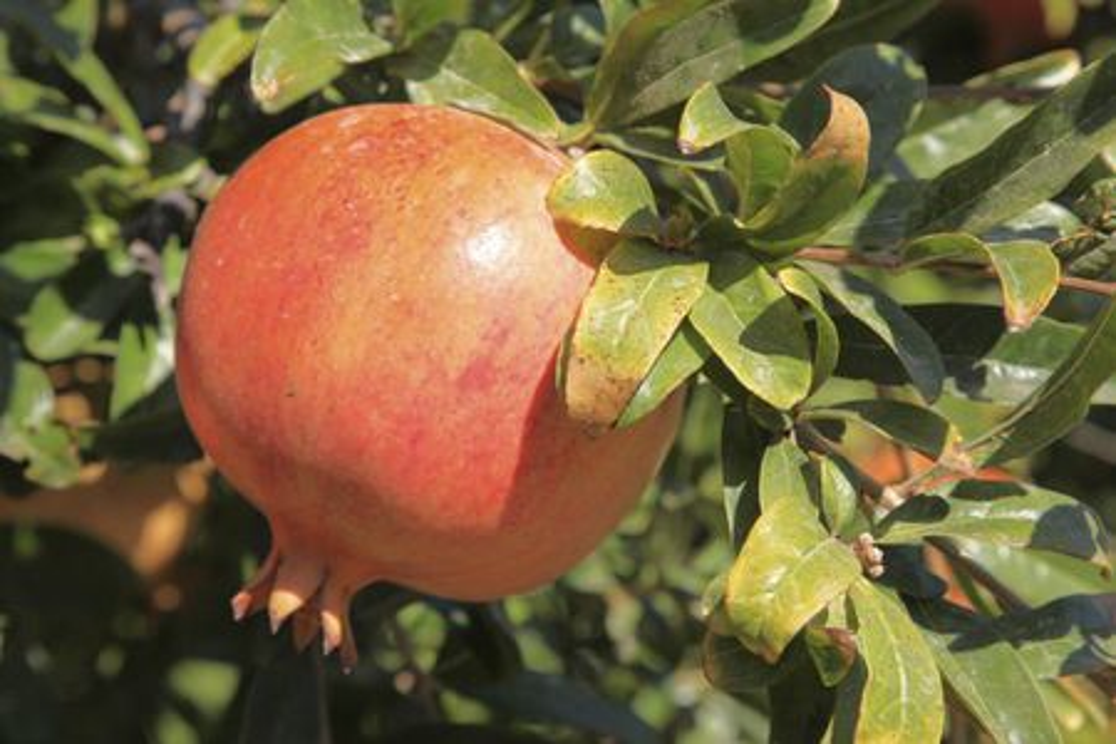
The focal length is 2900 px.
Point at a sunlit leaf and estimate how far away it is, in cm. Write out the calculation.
Position in the image: (626, 326)
Endpoints: (576, 417), (668, 251)
Span in pixels = sqrt((668 - 576)**2 + (417 - 251)**2) = 190 px
Real span ~ 3.3 cm
Depth = focal length * real span / span in pixels = 2900 * 3.3 / 190 = 50.4 cm
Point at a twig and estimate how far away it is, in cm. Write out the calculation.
Position in the image: (866, 479)
Endpoints: (799, 422), (891, 509)
Span in pixels = sqrt((891 - 799)**2 + (509 - 422)**2) = 127 px
Real span ~ 2.3 cm
Depth = focal length * real span / span in pixels = 2900 * 2.3 / 127 = 52.5 cm
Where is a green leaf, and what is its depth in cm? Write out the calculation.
Position in the image: (1003, 519)
Endpoints: (889, 514), (1107, 534)
Span in pixels = sqrt((1107 - 889)**2 + (534 - 514)**2) = 219 px
Real span ~ 3.9 cm
Depth = focal length * real span / span in pixels = 2900 * 3.9 / 219 = 51.6 cm
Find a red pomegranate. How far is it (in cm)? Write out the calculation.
Position in the image: (398, 368)
Endpoints: (338, 115), (457, 596)
Span in pixels = sqrt((457 - 338)**2 + (596 - 115)**2) = 496 px
Real span ~ 8.9 cm
Depth = focal length * real span / span in pixels = 2900 * 8.9 / 496 = 52.0 cm
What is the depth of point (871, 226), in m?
0.563
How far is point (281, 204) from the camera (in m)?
0.527
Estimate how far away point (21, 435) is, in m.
0.645
